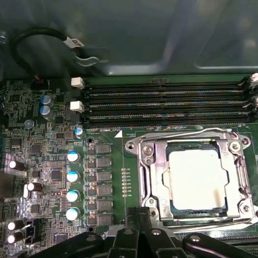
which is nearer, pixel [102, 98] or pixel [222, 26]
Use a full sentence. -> Out of pixel [102, 98] and pixel [222, 26], closest to the camera is pixel [222, 26].
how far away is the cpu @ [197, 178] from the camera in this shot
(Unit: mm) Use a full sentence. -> From the look of it, the cpu @ [197, 178] is 170 mm from the camera.
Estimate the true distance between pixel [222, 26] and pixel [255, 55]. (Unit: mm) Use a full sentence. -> Between pixel [222, 26] and pixel [255, 55], the distance is 55 mm.
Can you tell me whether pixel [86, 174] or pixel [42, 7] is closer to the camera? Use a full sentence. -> Depth-wise, of pixel [86, 174] and pixel [42, 7], the nearer is pixel [42, 7].
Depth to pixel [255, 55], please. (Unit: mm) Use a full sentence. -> From the viewpoint of this photo, pixel [255, 55] is 183 mm away.
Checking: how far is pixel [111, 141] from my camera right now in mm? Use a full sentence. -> Seen from the camera, pixel [111, 141] lies at a depth of 182 mm.
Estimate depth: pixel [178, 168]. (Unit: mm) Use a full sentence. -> Along the camera's viewing axis, pixel [178, 168] is 171 mm out.
